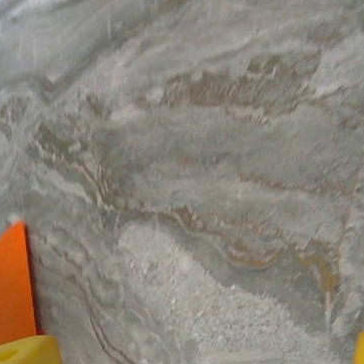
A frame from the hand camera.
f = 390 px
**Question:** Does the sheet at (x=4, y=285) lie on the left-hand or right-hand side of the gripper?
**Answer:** Left, that's it.

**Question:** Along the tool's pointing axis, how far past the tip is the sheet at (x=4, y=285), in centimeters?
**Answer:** About 23.3 centimeters, forward only.

